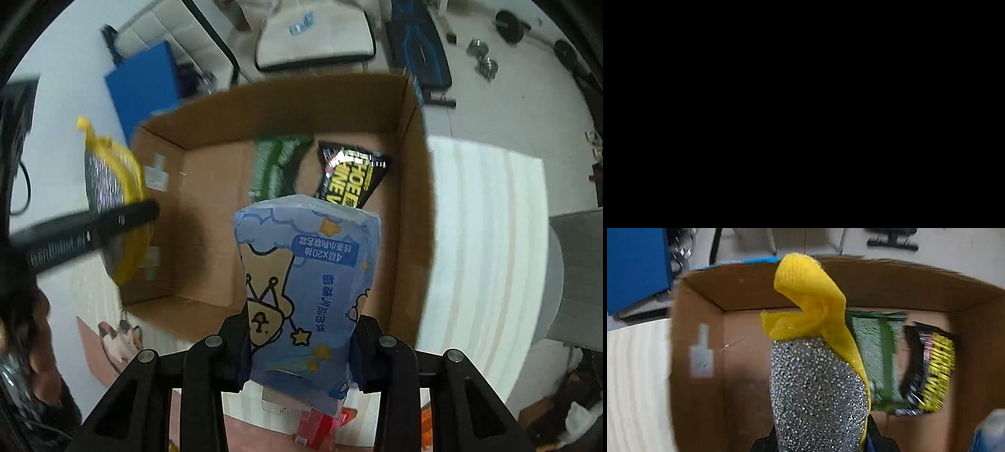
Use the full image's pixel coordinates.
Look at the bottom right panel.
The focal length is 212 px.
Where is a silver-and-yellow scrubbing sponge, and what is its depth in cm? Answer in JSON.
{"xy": [818, 406], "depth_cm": 8.5}
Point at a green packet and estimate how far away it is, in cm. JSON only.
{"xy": [877, 358], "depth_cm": 21.0}
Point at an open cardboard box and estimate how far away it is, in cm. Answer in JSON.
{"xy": [698, 379], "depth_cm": 16.7}
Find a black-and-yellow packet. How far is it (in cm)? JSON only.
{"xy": [932, 372], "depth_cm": 22.3}
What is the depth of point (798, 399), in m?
0.085
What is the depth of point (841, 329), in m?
0.085
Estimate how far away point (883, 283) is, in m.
0.176
